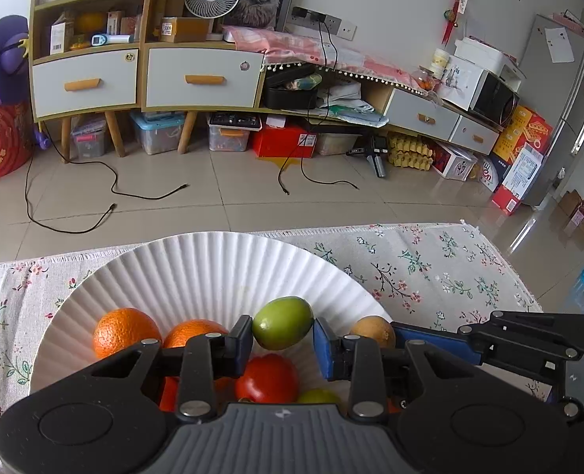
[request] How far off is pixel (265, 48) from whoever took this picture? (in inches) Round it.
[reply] Roughly 31 inches
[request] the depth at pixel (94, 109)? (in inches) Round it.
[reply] Roughly 28 inches
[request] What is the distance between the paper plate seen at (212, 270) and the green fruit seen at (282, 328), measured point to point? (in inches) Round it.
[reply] Roughly 3 inches
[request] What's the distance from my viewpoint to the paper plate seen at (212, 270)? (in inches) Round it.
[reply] Roughly 7 inches
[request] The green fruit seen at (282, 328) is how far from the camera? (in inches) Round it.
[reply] Roughly 5 inches
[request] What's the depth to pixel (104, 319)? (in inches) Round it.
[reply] Roughly 5 inches
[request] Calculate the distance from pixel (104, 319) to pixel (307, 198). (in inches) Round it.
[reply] Roughly 34 inches
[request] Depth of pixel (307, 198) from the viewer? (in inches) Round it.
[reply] Roughly 38 inches
